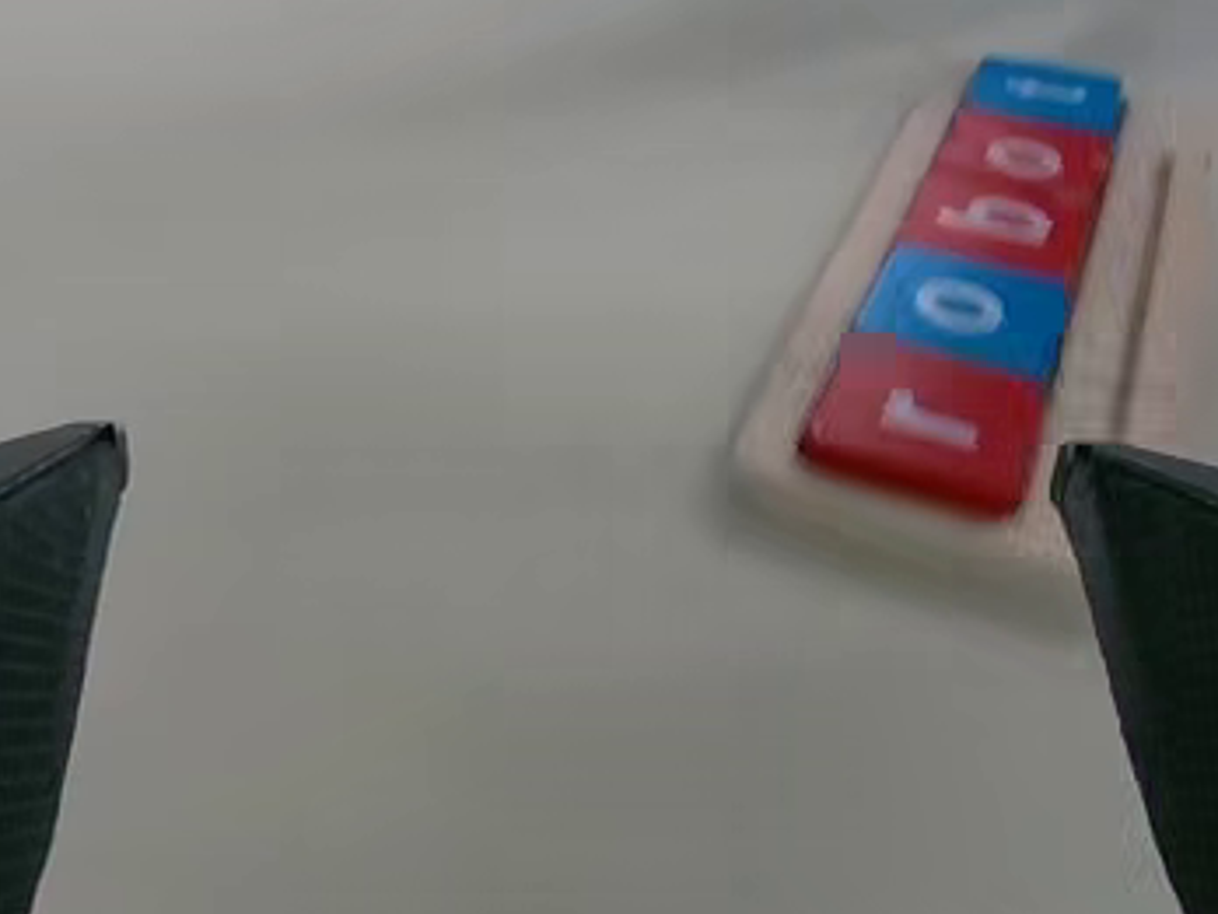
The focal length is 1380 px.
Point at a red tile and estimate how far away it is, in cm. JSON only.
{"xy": [911, 421], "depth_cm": 19.5}
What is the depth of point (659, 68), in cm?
31.3
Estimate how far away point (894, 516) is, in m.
0.187
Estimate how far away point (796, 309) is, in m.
0.237
